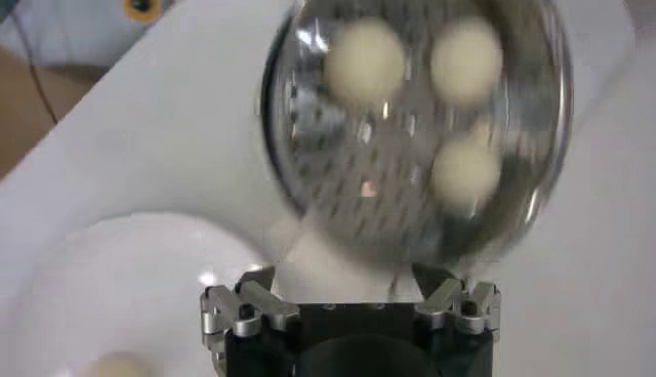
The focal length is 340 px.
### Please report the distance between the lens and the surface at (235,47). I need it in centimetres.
42.4 centimetres

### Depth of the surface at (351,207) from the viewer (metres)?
0.349 metres

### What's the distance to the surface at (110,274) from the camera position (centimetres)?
39.9 centimetres

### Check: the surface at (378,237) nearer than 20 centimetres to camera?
no

